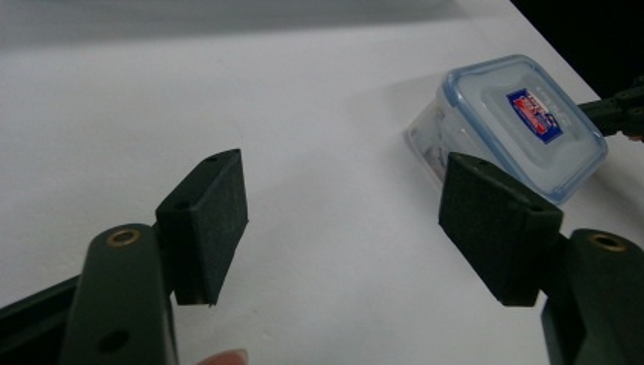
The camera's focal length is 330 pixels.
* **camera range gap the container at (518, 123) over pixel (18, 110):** 5 cm
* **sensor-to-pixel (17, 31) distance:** 14 cm
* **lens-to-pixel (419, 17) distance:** 31 cm
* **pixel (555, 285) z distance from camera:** 7 cm
